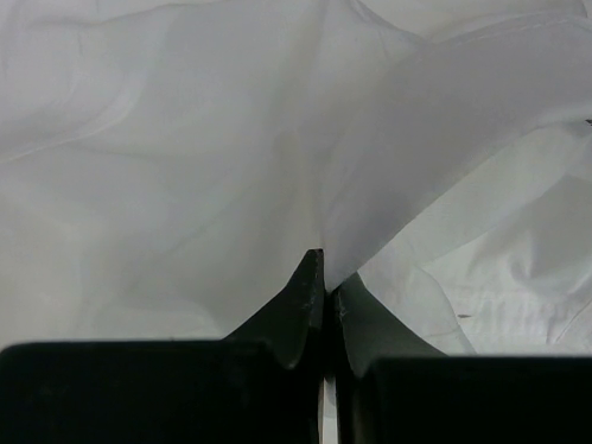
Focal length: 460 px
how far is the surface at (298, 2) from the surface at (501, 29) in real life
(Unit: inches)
4.5

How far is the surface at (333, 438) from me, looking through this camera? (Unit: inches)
9.4

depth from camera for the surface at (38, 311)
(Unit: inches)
9.0

